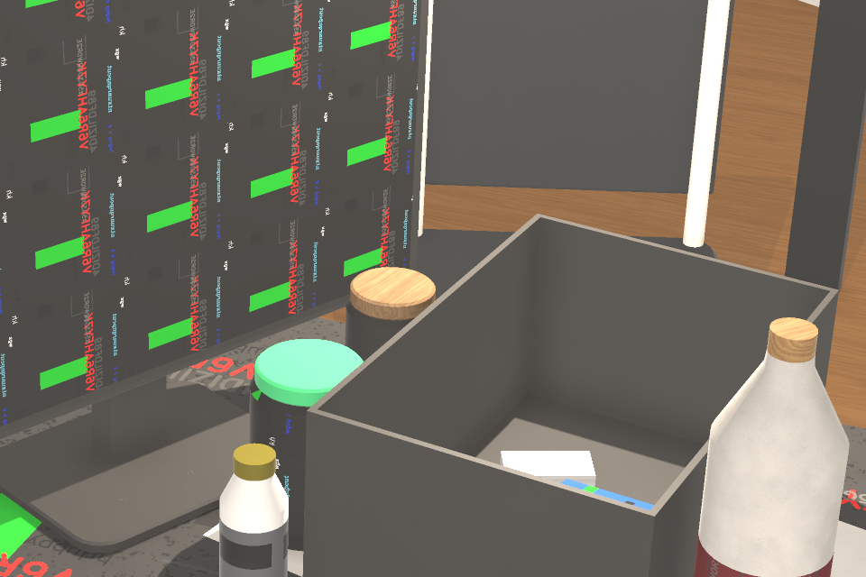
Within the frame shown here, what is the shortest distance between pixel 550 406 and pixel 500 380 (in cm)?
7.1

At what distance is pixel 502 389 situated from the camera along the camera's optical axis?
1.901m

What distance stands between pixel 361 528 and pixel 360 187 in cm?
37.5

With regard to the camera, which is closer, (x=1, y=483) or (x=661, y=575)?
(x=661, y=575)

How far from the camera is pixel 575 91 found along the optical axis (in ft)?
9.797

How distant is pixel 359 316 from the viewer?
178.7 centimetres

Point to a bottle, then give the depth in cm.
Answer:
[774,469], 141.5 cm

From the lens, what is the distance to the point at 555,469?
1.806 meters

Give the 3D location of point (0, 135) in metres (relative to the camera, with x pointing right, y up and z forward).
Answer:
(-0.303, 0.107, 1.601)

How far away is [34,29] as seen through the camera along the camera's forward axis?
5.212 feet

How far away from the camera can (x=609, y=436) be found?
189.8cm

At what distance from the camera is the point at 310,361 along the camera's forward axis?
1703mm

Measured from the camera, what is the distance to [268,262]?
6.021 feet

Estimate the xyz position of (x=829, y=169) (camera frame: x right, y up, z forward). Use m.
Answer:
(0.672, 0.203, 3.878)

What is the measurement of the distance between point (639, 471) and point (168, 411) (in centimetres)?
39.0

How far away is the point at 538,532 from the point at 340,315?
7.640 feet

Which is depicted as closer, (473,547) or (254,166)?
(473,547)
